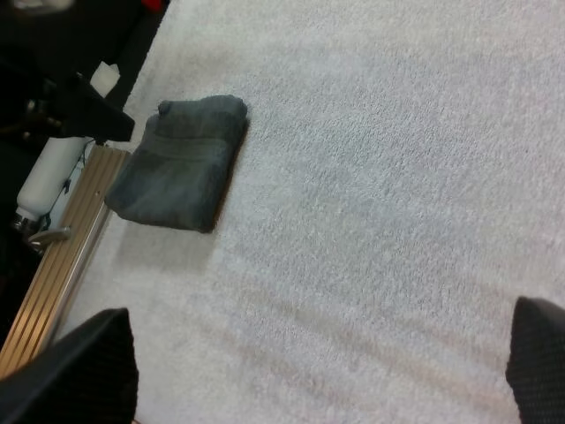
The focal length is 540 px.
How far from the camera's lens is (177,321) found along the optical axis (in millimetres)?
537

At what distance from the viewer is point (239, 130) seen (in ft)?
1.86

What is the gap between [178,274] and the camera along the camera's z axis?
0.56 m

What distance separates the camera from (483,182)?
16.01 inches

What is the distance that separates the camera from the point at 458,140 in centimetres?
43.0

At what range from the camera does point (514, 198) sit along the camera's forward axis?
38.9cm

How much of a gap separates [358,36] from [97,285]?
1.312 feet

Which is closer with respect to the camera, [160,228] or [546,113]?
[546,113]

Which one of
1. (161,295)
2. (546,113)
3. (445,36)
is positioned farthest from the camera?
(161,295)

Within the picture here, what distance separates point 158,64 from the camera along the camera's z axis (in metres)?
0.72

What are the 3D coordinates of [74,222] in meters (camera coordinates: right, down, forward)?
(-0.265, 0.002, 0.671)

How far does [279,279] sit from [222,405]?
0.12 m

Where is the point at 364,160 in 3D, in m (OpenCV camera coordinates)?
(0.067, -0.053, 0.476)

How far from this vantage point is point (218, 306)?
0.51m

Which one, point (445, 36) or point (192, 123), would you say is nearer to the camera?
point (445, 36)

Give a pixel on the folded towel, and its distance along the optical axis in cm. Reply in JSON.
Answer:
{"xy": [180, 163], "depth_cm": 58.0}

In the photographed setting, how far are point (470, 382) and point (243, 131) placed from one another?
341mm

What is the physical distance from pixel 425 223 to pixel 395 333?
89 millimetres
